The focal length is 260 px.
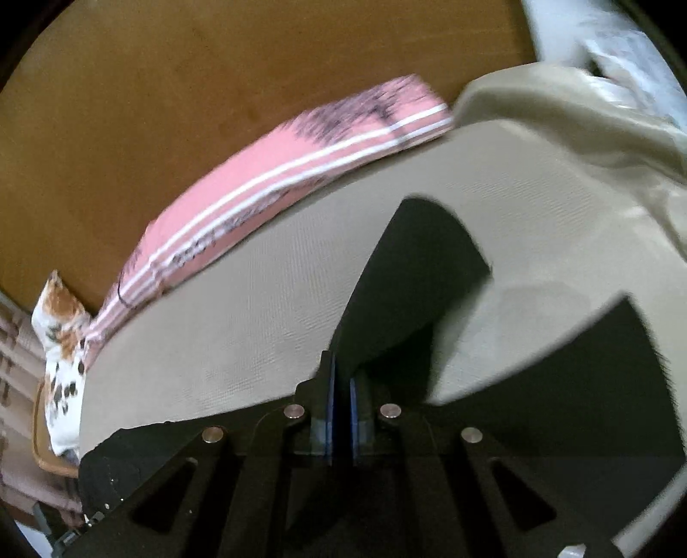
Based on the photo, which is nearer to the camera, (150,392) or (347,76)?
(150,392)

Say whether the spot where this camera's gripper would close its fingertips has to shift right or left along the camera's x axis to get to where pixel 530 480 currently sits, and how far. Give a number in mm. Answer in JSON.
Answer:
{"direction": "right", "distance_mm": 49}

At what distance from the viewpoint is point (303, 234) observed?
13.35 inches

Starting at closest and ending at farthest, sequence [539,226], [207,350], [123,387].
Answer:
1. [539,226]
2. [207,350]
3. [123,387]

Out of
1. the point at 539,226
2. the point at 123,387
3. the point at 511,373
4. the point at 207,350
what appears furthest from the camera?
the point at 123,387

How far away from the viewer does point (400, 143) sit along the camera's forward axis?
32.2 centimetres

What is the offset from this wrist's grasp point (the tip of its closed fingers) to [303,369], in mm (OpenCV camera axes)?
(-37, 38, 115)

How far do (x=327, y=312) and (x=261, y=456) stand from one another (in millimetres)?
206

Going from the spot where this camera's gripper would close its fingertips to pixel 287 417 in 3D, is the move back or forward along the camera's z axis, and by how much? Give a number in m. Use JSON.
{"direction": "back", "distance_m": 0.050}

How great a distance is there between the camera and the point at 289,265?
32.1 centimetres

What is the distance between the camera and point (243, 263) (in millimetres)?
363

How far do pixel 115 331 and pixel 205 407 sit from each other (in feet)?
1.408

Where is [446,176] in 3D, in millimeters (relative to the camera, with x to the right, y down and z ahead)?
(136, -148, 299)

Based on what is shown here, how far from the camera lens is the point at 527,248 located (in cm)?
21.3

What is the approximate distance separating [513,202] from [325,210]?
0.241 m

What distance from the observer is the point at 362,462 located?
6.6 cm

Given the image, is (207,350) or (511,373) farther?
(207,350)

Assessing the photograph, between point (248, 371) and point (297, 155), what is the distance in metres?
0.285

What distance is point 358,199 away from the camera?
0.334 m

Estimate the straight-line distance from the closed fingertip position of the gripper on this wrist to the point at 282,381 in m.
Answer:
0.140

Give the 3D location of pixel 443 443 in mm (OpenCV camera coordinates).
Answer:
(32, 47, 68)

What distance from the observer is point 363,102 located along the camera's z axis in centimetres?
32.1

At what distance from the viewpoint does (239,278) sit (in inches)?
13.74

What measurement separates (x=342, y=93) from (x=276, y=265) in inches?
13.85

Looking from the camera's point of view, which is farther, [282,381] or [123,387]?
[123,387]

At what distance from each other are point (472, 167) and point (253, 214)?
311 mm

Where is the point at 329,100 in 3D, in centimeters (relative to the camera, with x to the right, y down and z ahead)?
(-2.2, -35.6, 40.1)
